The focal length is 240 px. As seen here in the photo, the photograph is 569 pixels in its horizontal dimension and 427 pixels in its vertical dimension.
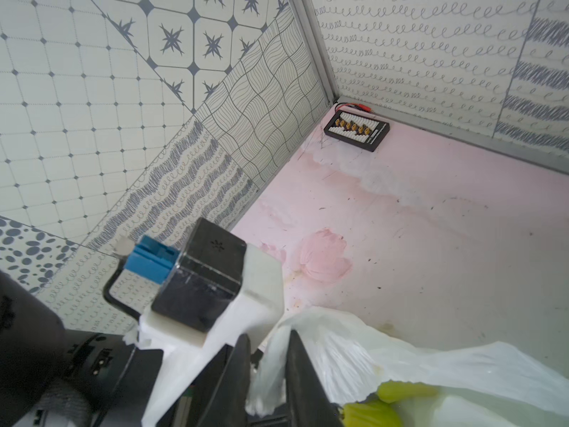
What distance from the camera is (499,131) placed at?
46.8cm

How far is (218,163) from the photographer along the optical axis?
59.1 centimetres

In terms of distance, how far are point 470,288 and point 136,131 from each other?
628 mm

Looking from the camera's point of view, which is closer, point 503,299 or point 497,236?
point 503,299

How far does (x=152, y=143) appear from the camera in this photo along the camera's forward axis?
0.467 m

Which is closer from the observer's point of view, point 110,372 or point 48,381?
point 48,381

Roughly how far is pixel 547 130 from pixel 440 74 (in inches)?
7.11

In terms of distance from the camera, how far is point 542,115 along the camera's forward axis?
40.0cm

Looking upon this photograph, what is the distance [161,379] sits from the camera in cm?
10.6

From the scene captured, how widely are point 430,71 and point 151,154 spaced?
1.854ft

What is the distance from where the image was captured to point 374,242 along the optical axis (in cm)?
48.0

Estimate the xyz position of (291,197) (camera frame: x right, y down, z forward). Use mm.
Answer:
(15, -39, 610)

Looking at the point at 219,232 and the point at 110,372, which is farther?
the point at 110,372

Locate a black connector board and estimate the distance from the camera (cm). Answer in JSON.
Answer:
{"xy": [356, 131], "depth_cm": 58.6}

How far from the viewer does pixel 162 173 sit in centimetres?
51.0

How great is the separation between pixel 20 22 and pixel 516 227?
771 mm

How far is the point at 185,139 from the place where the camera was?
0.509 metres

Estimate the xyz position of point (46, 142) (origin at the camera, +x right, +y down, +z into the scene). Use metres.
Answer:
(-0.397, -0.110, 0.361)
